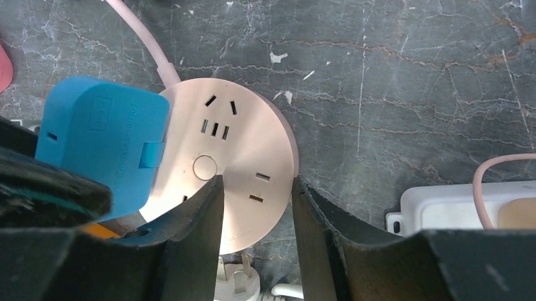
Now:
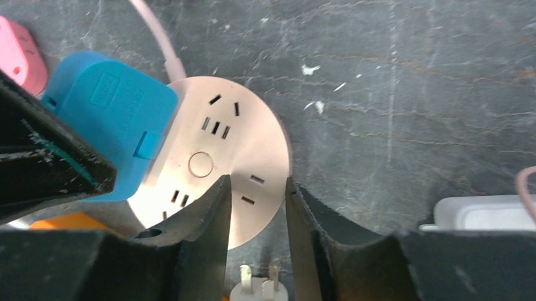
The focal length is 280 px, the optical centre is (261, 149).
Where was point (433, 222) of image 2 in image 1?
[399, 210]
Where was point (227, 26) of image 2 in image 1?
[191, 11]
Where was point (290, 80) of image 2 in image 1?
[258, 69]
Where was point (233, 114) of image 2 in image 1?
moved
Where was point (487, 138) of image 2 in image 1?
[457, 127]
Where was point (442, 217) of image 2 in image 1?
[406, 206]
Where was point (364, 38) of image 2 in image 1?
[334, 22]
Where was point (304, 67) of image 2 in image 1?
[272, 55]
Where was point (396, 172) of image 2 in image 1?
[365, 162]
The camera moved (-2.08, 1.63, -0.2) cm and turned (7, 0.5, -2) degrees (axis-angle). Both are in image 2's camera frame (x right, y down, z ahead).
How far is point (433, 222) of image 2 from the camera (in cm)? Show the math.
Same point in image 1: (399, 210)
Lens distortion: small
Corrected for the turn = (399, 210) rotated by (-7, -0.5, 2) degrees = (398, 252)
Disparity in x = 398 − 433 = -35 px
Pixels from centre = 398 − 261 = 137 px
Depth = (focal length × move right − pixels from centre × move ahead) ÷ disparity = (280 × (-2.08) − 137 × (-0.2)) ÷ (-35) = (-582.4 − (-27.4)) ÷ (-35) = -555 ÷ (-35) = 15.9 cm
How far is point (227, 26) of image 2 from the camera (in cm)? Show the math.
Same point in image 1: (191, 11)
Lens distortion: small
Corrected for the turn = (191, 11) rotated by (-7, -0.5, 2) degrees = (196, 49)
Disparity in x = 196 − 227 = -31 px
Pixels from centre = 196 − 261 = -65 px
Depth = (focal length × move right − pixels from centre × move ahead) ÷ disparity = (280 × (-2.08) − (-65) × (-0.2)) ÷ (-31) = (-582.4 − 13) ÷ (-31) = -595.4 ÷ (-31) = 19.2 cm
